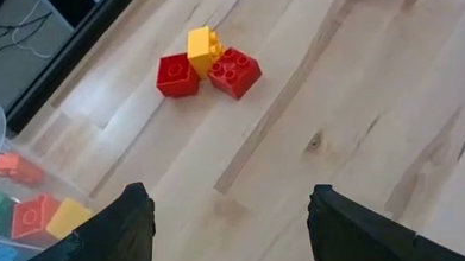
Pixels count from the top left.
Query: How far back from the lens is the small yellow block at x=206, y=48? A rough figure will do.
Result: 13 inches
